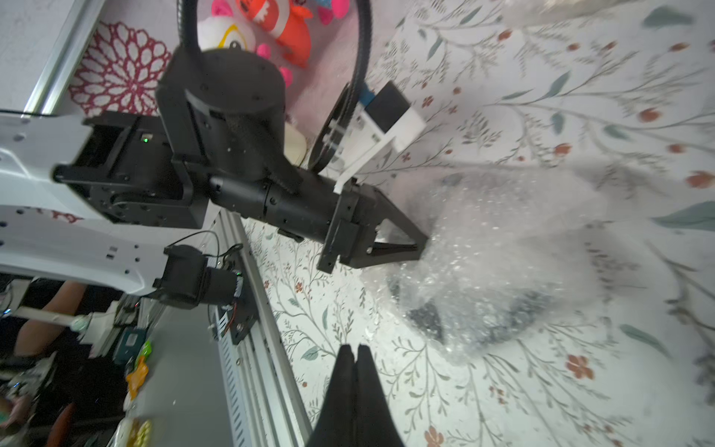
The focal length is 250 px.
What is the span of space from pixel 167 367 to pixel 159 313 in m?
0.251

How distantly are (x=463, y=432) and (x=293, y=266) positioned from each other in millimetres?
300

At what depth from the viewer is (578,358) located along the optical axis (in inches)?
6.76

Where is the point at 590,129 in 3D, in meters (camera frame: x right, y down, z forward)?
(0.200, -0.071, 0.211)

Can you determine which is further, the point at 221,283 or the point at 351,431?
the point at 221,283

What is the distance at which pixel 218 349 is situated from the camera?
1.589 ft

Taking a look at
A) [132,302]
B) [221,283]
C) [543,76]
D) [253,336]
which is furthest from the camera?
[132,302]

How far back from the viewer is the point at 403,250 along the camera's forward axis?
0.752 ft

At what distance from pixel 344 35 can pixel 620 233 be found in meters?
0.615

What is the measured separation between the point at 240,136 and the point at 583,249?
24.3 cm

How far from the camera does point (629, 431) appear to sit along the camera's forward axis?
0.487 feet

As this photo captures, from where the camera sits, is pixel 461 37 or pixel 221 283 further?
pixel 221 283

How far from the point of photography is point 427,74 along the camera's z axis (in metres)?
0.362

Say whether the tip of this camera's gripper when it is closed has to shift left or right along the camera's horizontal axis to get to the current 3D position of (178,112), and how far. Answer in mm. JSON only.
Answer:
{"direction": "left", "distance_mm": 96}

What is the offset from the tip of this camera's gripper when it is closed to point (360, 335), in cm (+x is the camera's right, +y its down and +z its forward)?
(0.6, 7.5, 19.4)

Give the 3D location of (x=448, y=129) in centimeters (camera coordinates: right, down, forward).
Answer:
(11.5, -10.3, 30.7)

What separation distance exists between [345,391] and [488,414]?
0.615 ft

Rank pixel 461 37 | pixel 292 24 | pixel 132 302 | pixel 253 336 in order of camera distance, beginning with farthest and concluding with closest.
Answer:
pixel 132 302 → pixel 292 24 → pixel 253 336 → pixel 461 37

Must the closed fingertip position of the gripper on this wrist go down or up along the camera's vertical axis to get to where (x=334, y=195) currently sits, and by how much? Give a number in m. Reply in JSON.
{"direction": "up", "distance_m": 0.069}

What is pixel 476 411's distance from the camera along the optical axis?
0.647 ft

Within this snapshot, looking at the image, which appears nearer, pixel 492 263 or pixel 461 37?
pixel 492 263

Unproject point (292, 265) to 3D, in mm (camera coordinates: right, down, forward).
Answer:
(-104, 72, 419)

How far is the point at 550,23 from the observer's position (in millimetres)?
265

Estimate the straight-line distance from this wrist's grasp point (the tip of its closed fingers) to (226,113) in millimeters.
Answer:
125

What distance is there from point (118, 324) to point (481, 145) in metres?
1.466

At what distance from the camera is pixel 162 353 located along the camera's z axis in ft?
2.205

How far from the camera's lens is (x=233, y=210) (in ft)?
0.682
